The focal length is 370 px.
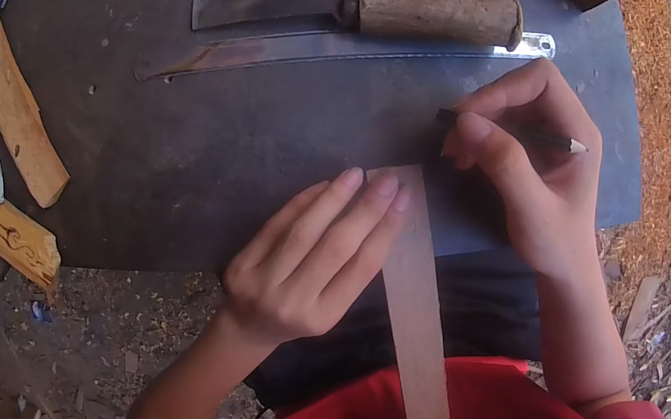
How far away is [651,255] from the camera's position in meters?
1.015

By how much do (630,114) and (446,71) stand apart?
6.84 inches

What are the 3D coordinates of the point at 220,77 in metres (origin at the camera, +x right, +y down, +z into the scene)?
(-0.076, -0.083, 0.223)

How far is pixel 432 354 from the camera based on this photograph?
0.242 metres

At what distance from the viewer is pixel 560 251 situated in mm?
180

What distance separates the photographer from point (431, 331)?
0.787ft

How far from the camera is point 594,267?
0.194 meters

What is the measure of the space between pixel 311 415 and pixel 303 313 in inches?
8.87

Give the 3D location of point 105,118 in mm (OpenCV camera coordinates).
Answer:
(-165, -58, 222)

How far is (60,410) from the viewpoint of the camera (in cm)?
117.4

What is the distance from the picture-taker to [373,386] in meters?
0.349

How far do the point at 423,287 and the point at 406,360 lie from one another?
0.185 feet

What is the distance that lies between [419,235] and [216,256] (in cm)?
13.3

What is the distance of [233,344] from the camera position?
26.2 centimetres

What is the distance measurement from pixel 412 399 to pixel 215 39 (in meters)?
0.288

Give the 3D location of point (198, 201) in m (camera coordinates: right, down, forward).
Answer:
(-0.090, -0.004, 0.234)

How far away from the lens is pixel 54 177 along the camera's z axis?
211 millimetres
